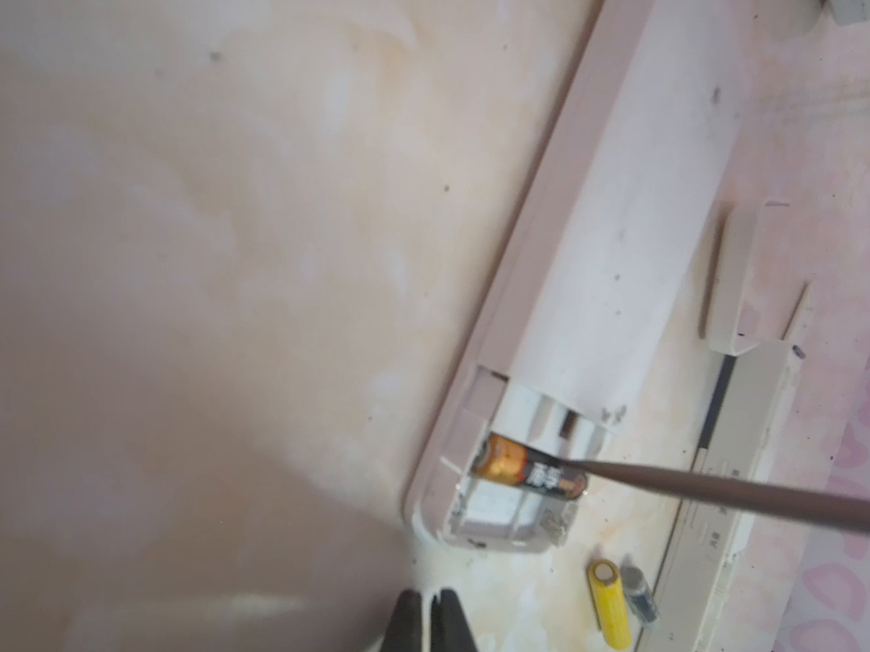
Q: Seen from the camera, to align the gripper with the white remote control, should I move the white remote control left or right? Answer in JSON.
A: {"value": "left"}
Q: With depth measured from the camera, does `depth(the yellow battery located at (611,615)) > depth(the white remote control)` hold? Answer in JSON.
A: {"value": "yes"}
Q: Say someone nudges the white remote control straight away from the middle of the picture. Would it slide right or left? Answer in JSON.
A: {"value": "right"}
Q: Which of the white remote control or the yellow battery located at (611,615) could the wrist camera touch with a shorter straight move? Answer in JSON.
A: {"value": "the white remote control"}
